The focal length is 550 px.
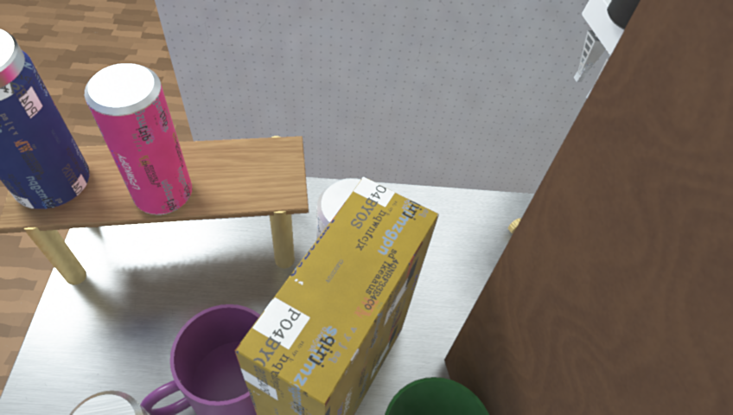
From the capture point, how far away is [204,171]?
527 mm

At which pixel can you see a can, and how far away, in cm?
(140, 136), 41.0 cm

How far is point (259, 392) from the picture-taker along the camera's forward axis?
37.2 centimetres

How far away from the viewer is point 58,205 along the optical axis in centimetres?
48.6

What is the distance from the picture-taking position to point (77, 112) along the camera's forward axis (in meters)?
1.49

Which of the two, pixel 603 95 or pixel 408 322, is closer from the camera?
pixel 603 95

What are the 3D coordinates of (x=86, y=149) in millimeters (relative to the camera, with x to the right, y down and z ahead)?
(-272, -57, 532)

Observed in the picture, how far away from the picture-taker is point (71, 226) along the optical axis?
486 millimetres

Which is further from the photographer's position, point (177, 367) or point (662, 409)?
point (177, 367)

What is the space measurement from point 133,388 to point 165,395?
91 mm

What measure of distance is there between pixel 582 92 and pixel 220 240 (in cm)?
68.0

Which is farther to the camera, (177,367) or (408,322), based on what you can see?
(408,322)

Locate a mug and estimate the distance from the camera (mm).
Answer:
[208,365], 525 mm

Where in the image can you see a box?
[339, 308]

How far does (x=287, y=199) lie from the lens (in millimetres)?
516

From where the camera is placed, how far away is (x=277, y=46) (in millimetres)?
897

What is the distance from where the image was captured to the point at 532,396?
0.36 meters

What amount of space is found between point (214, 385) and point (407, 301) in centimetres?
20.1

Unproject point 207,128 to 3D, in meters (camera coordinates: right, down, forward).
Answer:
(-0.307, -0.153, 1.065)

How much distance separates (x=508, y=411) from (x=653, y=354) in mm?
189
